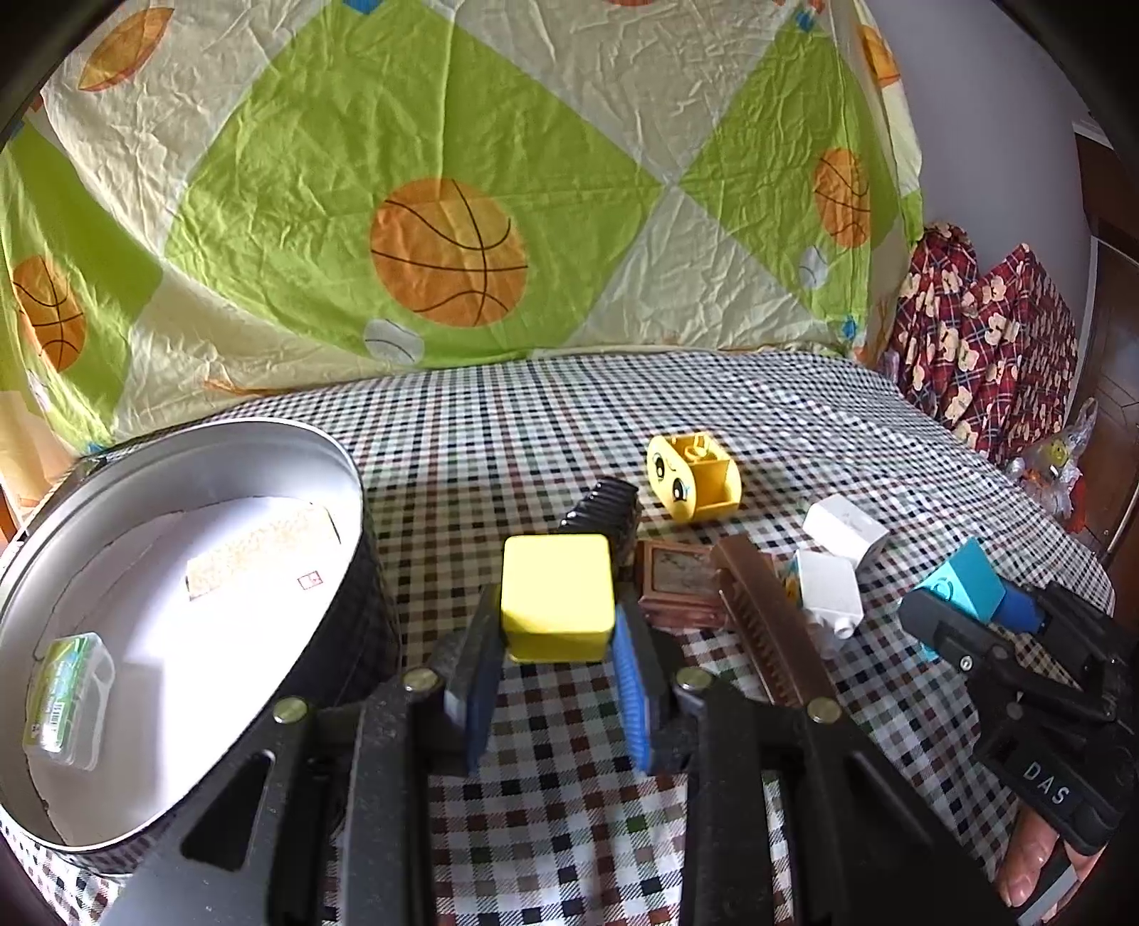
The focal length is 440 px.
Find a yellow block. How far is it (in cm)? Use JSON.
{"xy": [555, 577], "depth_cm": 11.3}
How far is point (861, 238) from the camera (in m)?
0.456
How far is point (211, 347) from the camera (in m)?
0.341
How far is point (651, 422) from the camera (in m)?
0.357
